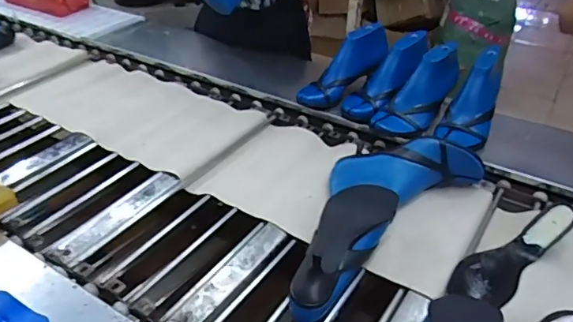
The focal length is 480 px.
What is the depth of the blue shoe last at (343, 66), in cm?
111.3
